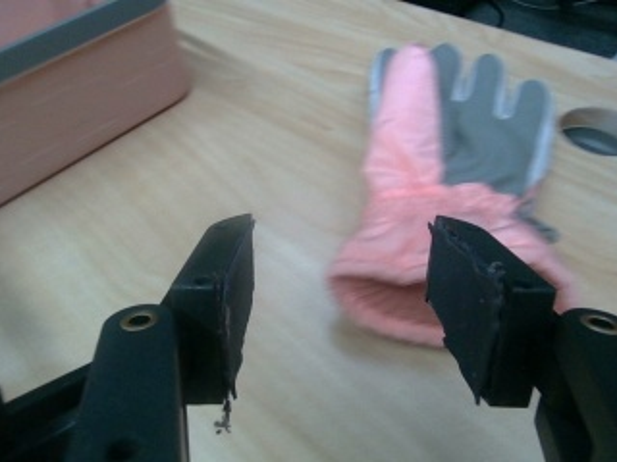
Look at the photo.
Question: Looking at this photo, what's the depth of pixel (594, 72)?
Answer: around 31.1 cm

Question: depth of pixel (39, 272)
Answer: around 23.8 cm

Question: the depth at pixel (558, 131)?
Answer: around 27.4 cm

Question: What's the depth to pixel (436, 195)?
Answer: around 20.0 cm

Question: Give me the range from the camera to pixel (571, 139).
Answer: around 26.9 cm

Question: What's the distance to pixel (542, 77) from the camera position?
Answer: around 31.2 cm

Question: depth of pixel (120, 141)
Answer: around 30.8 cm

